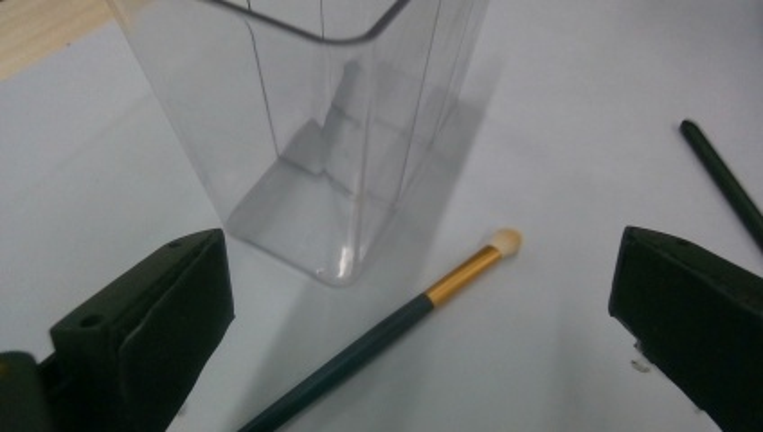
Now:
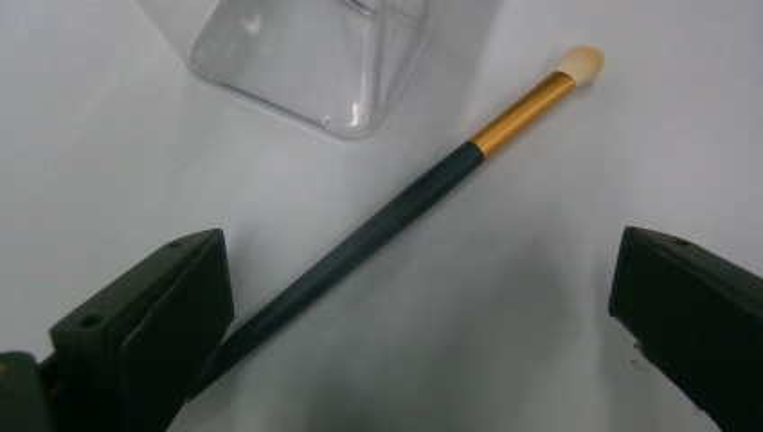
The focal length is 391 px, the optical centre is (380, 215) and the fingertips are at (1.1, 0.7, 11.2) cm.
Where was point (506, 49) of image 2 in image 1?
[453, 227]
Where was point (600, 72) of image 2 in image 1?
[520, 247]
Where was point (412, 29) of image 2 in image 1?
[386, 210]
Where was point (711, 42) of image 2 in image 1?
[602, 229]
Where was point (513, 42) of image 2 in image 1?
[458, 222]
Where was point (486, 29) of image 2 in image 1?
[439, 212]
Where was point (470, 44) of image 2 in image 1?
[427, 222]
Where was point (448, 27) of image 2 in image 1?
[412, 210]
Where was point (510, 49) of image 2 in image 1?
[456, 227]
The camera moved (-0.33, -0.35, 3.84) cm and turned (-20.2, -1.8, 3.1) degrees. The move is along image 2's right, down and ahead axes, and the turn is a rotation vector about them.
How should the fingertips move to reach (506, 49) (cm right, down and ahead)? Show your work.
Same point in image 1: (453, 227)
Lens distortion: small
Without the rotation = (453, 227) rotated by (20.2, 1.8, -3.1) degrees = (467, 80)
Disparity in x = 467 - 506 = -39 px
Pixels from centre = 467 - 380 = 87 px
Depth = (focal length * move right - pixels from centre * move ahead) / disparity = (391 * (-0.33) - 87 * 3.84) / (-39) = (-129.03 - 334.08) / (-39) = -463.11 / (-39) = 11.9 cm
Right of the camera = (x - centre x) * depth / focal length = (506 - 380) * 11.9 / 391 = 3.8 cm
Down from the camera = (y - centre y) * depth / focal length = (49 - 215) * 11.9 / 391 = -5.1 cm
Offset = (right, down, depth) - fingertips = (3.8, -5.1, 11.9) - (1.1, 0.7, 11.2) = (2.7, -5.8, 0.7) cm
Between the fingers? no
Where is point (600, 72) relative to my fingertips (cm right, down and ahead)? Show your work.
Same point in image 1: (520, 247)
Lens distortion: small
Without the rotation = (520, 247) rotated by (20.2, 1.8, -3.1) degrees = (538, 97)
Disparity in x = 538 - 600 = -62 px
Pixels from centre = 538 - 380 = 158 px
Depth = (focal length * move right - pixels from centre * move ahead) / disparity = (391 * (-0.33) - 158 * 3.84) / (-62) = (-129.03 - 606.72) / (-62) = -735.75 / (-62) = 11.9 cm
Right of the camera = (x - centre x) * depth / focal length = (600 - 380) * 11.9 / 391 = 6.7 cm
Down from the camera = (y - centre y) * depth / focal length = (72 - 215) * 11.9 / 391 = -4.4 cm
Offset = (right, down, depth) - fingertips = (6.7, -4.4, 11.9) - (1.1, 0.7, 11.2) = (5.6, -5.1, 0.7) cm
Between the fingers? no
